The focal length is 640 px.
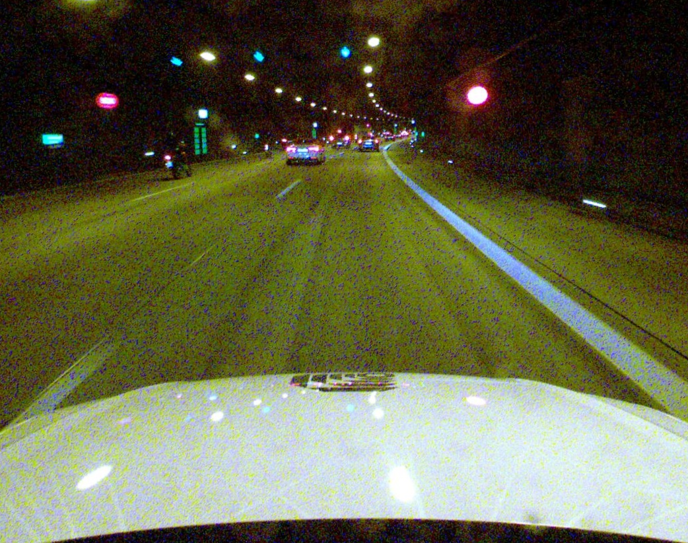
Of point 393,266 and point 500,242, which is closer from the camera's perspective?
point 393,266

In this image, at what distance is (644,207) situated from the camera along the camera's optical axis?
37.7 ft

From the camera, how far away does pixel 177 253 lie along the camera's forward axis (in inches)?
329

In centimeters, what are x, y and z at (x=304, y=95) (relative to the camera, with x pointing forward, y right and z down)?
(5353, -348, -1487)

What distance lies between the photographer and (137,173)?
85.8 feet

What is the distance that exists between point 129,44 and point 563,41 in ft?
52.7

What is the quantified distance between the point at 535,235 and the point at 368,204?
4801mm

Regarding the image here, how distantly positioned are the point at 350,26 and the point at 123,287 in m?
17.9

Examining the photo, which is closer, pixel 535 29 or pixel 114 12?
pixel 535 29

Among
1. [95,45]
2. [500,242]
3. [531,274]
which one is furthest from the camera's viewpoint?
[95,45]

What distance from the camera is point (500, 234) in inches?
381

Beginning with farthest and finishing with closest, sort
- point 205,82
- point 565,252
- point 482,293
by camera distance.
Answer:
point 205,82 → point 565,252 → point 482,293

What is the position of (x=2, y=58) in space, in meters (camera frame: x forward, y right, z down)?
(18.64, -10.51, -6.35)

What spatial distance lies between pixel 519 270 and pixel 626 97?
23.4ft

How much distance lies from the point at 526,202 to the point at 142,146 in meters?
22.4

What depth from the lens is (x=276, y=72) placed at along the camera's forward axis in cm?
3359

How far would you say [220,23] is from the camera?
68.7 ft

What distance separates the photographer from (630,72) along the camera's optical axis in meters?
12.0

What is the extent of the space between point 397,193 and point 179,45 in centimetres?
1260

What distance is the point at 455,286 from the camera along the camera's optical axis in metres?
6.46

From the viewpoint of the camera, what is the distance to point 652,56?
11080 millimetres

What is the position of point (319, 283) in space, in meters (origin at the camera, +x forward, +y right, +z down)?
(6.67, -0.24, 0.10)

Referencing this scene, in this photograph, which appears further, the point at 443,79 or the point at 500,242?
the point at 443,79
